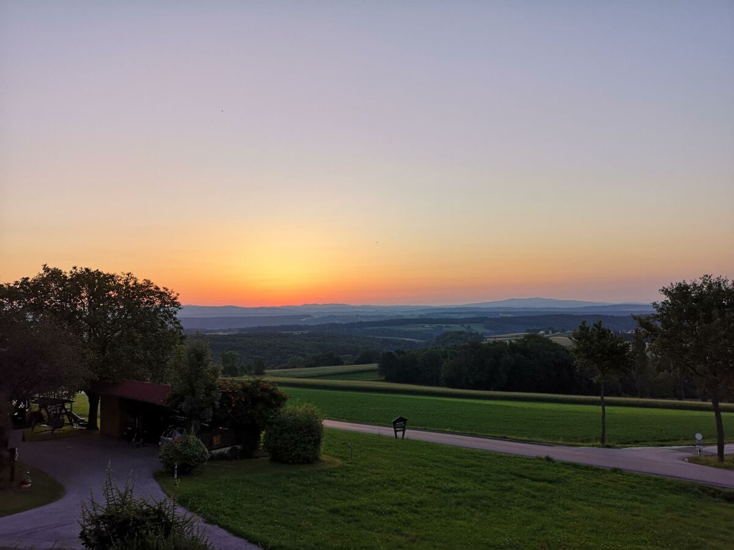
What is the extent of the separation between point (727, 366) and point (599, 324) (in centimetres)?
667

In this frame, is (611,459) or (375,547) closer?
(375,547)

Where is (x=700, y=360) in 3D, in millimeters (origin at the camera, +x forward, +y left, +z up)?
(22547, -15121, -3867)

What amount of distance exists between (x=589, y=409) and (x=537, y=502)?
32.6 m

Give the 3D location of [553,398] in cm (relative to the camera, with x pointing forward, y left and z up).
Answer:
(5362, -2007, -1328)

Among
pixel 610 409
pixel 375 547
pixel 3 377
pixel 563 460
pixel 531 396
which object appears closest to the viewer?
pixel 375 547

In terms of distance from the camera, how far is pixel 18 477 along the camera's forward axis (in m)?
17.5

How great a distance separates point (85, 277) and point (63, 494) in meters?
14.2

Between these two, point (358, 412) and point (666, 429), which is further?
point (358, 412)

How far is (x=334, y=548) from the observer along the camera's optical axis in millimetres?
11438

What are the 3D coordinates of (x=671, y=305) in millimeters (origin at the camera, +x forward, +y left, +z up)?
(23469, -14354, -1457)

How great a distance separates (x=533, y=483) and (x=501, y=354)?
55.5 m

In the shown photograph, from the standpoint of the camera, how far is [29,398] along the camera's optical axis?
20.9 metres

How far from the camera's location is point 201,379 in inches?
787

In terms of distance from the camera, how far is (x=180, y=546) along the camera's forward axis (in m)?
7.41

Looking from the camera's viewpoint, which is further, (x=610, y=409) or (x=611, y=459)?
(x=610, y=409)

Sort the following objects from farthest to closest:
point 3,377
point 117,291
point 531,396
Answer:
point 531,396 → point 117,291 → point 3,377

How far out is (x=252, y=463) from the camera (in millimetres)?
19953

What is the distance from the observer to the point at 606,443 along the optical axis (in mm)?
27844

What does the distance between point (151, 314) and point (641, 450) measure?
90.7ft

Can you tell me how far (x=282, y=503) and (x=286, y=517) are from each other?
131 centimetres

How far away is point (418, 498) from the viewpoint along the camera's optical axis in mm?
15469

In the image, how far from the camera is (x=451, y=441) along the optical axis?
2755cm
